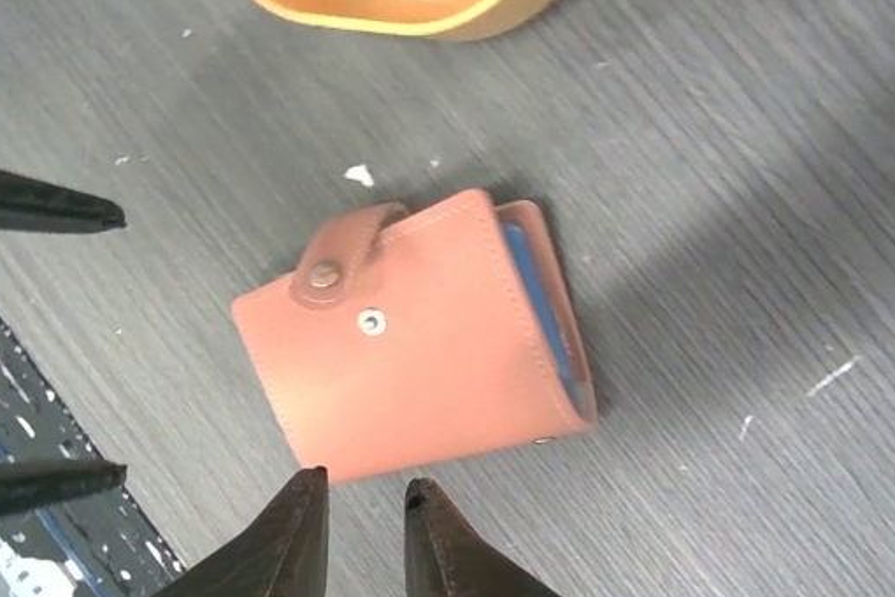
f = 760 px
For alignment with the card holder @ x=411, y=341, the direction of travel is right.
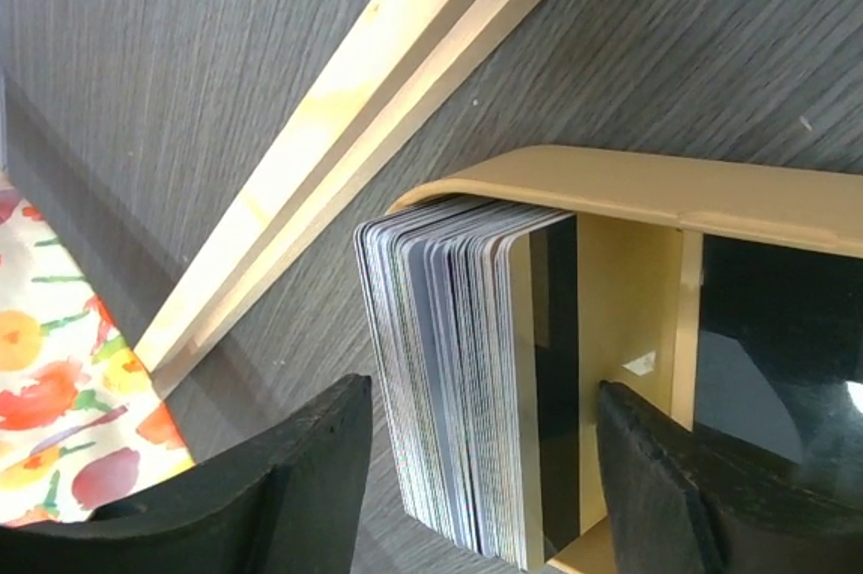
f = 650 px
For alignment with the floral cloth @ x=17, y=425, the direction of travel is left.
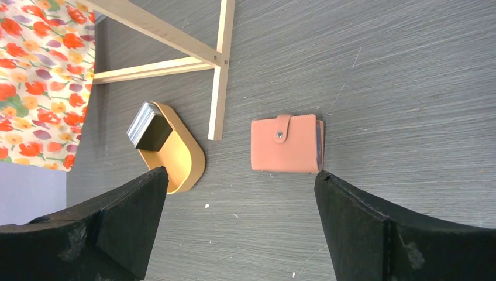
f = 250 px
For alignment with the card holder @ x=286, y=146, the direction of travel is right.
